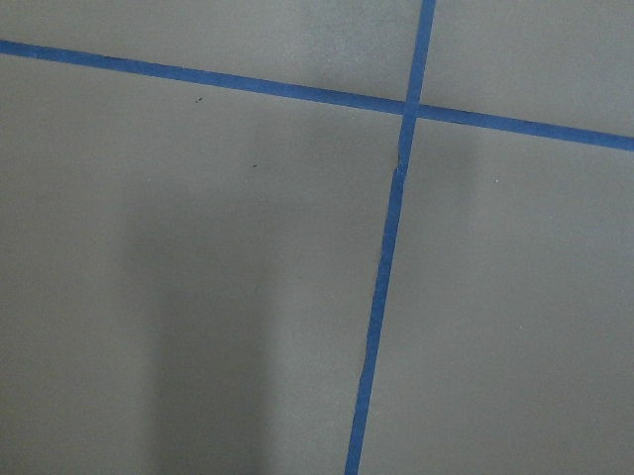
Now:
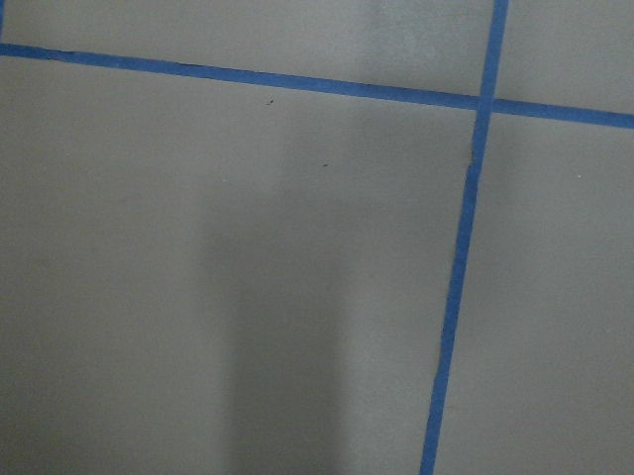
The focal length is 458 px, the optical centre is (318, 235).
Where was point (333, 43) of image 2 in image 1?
[263, 42]
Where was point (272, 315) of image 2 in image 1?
[200, 316]
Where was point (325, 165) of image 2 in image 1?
[254, 165]
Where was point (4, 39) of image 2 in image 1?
out of view
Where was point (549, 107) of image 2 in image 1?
[470, 114]
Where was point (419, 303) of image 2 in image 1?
[346, 303]
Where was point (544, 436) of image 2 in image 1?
[463, 430]
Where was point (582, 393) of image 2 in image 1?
[498, 388]
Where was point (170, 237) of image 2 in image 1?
[92, 237]
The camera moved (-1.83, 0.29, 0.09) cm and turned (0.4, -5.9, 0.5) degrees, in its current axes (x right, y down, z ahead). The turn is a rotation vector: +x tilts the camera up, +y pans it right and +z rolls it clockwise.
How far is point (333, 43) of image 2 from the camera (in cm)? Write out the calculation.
In image 1: (263, 42)
Lens distortion: small
With the camera's turn undone = (263, 42) rotated by (-0.4, 5.9, -0.5) degrees = (309, 47)
Parallax in x = 309 - 333 = -24 px
Pixels from centre = 309 - 318 = -9 px
Depth = (focal length * move right - pixels from centre * move ahead) / parallax = (458 * (-1.83) - (-9) * 0.09) / (-24) = (-838.14 - (-0.81)) / (-24) = -837.33 / (-24) = 34.9 cm
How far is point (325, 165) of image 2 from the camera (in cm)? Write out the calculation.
In image 1: (254, 165)
Lens distortion: small
With the camera's turn undone = (254, 165) rotated by (-0.4, 5.9, -0.5) degrees = (301, 169)
Parallax in x = 301 - 325 = -24 px
Pixels from centre = 301 - 318 = -17 px
Depth = (focal length * move right - pixels from centre * move ahead) / parallax = (458 * (-1.83) - (-17) * 0.09) / (-24) = (-838.14 - (-1.53)) / (-24) = -836.61 / (-24) = 34.9 cm
